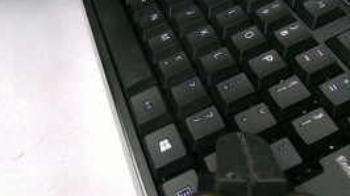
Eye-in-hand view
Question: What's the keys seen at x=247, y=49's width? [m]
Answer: approx. 0.017 meters

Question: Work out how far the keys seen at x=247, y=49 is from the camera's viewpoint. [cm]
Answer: approx. 13.8 centimeters

